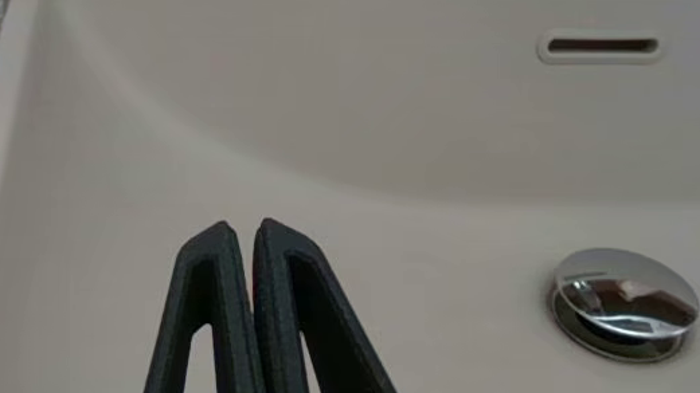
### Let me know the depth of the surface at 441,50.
48.3 centimeters.

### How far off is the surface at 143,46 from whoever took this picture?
44.7 centimeters.

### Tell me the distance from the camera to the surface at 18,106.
32.3 centimeters.

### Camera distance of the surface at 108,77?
44.3 centimeters.

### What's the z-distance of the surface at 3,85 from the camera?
33.3 centimeters.

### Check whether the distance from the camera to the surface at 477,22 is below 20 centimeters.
No.

